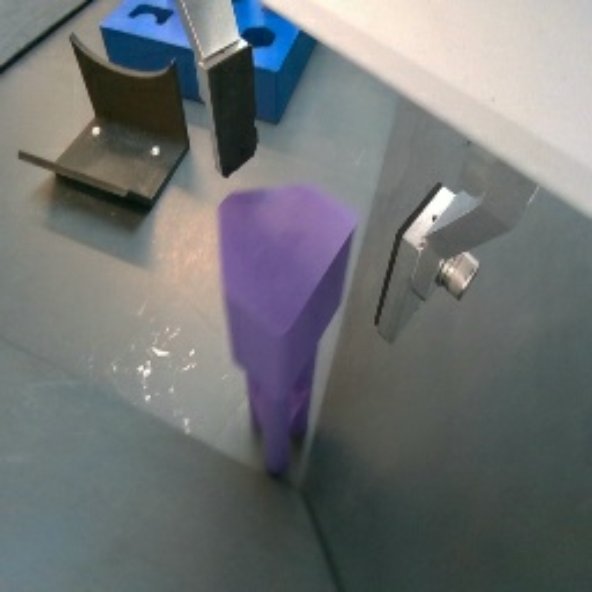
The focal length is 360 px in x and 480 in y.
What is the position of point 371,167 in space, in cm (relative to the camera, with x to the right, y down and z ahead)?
(8.9, -10.5, 39.2)

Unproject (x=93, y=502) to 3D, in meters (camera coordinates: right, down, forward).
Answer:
(-0.096, 0.076, 0.175)

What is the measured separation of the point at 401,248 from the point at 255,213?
59 mm

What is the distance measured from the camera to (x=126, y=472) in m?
0.198

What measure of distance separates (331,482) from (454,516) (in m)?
0.077

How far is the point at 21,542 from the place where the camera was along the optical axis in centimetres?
14.8

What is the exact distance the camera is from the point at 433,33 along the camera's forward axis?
0.237ft

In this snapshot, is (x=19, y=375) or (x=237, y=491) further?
(x=19, y=375)

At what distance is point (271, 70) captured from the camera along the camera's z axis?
0.386 metres

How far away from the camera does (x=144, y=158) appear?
14.97 inches

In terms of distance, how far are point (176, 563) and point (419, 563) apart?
106mm

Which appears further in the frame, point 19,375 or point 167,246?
point 167,246

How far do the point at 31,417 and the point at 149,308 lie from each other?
0.108 meters

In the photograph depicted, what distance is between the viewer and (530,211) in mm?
202

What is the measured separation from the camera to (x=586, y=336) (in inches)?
5.83

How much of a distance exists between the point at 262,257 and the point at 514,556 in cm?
12.2

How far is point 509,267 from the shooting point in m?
0.194

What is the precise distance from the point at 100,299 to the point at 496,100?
0.313m

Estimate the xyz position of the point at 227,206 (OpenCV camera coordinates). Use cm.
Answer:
(-2.5, -2.7, 14.5)

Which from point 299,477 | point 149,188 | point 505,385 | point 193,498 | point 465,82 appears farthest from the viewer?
point 149,188

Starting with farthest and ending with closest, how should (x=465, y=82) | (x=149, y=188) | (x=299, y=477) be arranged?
(x=149, y=188), (x=299, y=477), (x=465, y=82)

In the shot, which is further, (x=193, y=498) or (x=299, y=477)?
(x=299, y=477)

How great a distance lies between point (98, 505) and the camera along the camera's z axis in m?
0.175
